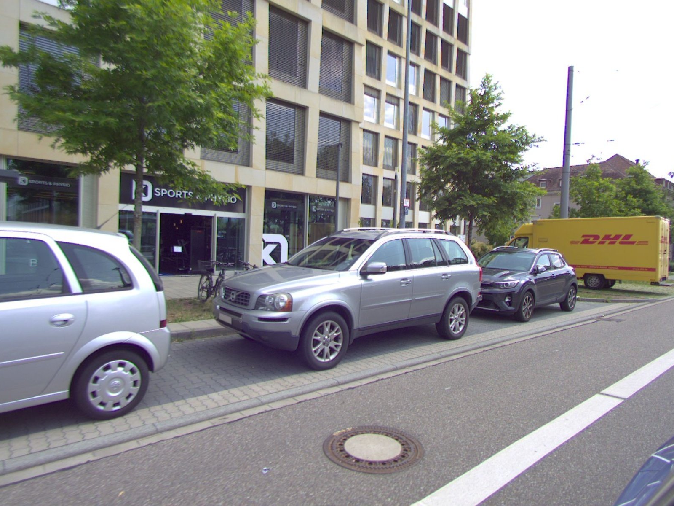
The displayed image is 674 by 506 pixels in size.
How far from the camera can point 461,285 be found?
6.99 meters

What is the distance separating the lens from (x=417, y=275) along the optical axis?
622 centimetres

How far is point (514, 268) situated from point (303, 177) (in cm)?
1125

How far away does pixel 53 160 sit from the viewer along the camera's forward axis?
1235 cm

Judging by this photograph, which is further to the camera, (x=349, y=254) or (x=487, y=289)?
(x=487, y=289)

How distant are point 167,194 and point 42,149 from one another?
3.90 m

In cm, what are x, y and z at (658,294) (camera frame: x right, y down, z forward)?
(1131, 142, 1497)

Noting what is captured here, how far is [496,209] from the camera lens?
48.5 feet

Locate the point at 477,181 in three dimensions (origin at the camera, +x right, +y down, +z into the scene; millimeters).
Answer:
(5588, -2754, 16696)

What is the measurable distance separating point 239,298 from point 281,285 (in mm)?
602

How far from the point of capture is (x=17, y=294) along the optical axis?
125 inches

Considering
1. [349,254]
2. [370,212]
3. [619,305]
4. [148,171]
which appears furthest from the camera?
[370,212]

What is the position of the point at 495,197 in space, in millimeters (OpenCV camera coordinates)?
(5202, -1775, 13852)

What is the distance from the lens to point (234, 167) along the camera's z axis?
16293 mm

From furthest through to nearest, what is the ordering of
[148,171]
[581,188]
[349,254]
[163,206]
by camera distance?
[581,188] > [163,206] > [148,171] > [349,254]

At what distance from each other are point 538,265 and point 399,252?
17.5 ft

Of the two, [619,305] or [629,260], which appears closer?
[619,305]

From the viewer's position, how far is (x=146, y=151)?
833 centimetres

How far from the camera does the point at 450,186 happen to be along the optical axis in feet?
58.9

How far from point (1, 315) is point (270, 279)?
2770 mm

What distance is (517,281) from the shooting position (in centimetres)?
874

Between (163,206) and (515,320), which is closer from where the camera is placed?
(515,320)

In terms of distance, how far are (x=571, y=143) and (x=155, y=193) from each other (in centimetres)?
2167
